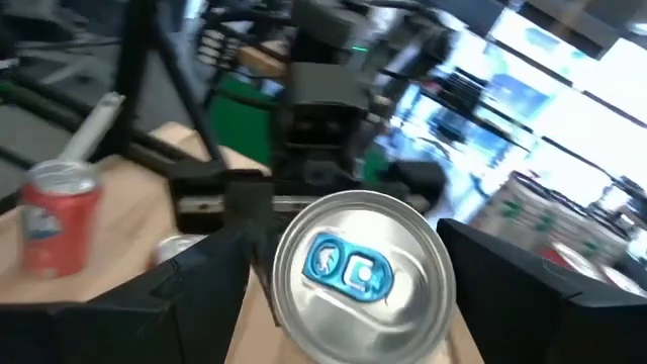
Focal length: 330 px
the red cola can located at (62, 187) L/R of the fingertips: Left.
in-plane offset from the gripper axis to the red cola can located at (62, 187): 257 millimetres left, 61 millimetres down.
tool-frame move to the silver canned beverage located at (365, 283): 2 millimetres right, 4 millimetres down, 20 millimetres back.
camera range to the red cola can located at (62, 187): 308 millimetres.
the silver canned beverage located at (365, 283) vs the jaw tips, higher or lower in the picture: Lower.
